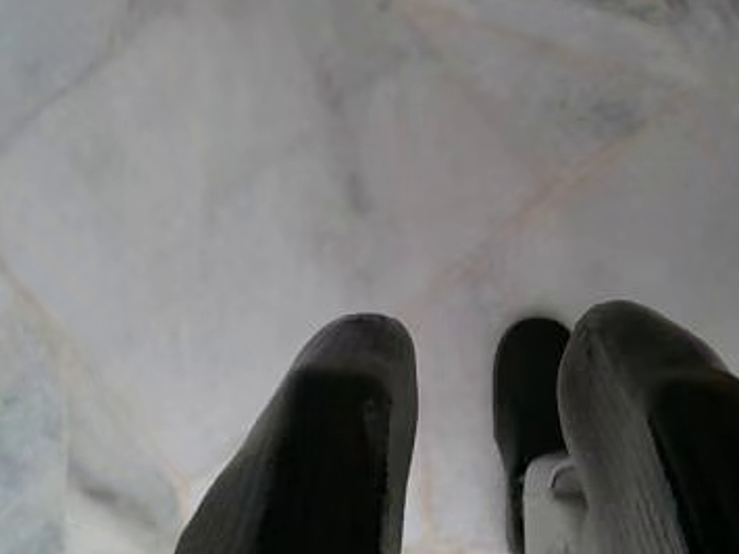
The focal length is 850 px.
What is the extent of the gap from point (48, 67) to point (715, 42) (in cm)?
51.5

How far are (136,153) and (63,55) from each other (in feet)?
0.319

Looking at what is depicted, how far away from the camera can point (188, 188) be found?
2.170 feet

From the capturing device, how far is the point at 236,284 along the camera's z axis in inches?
25.80

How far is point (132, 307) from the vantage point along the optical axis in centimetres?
66.4

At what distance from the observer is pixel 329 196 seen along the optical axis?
648 millimetres

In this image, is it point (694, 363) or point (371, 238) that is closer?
point (694, 363)

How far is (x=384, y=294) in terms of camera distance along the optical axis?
25.22 inches

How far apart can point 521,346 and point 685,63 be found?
0.248 m

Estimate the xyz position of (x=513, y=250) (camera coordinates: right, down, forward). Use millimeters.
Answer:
(109, -20, 629)

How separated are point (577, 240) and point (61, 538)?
459 millimetres

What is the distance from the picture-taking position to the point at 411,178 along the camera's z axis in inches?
25.24

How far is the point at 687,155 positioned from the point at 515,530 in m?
0.310

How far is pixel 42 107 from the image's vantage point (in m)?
0.676

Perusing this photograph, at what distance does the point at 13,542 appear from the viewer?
0.670 meters

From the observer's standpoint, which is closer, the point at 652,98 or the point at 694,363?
the point at 694,363

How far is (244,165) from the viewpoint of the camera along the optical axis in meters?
0.657

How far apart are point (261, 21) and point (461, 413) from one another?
33.8 centimetres

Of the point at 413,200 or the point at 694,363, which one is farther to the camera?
the point at 413,200

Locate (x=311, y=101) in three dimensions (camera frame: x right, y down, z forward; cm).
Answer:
(-4.4, -13.6, 65.2)

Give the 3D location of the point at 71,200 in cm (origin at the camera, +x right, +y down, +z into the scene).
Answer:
(-23.0, -6.0, 67.1)
